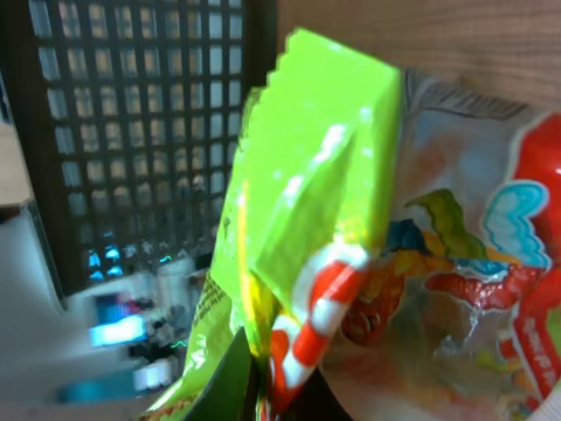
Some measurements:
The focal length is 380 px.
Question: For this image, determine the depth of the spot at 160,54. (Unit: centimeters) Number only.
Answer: 37.7

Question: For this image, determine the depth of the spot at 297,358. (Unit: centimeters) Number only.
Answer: 6.8

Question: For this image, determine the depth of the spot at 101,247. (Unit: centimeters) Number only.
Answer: 43.5

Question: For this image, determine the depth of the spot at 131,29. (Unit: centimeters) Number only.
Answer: 35.4

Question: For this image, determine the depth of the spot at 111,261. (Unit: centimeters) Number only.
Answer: 44.9

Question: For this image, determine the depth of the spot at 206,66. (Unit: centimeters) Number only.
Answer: 40.5

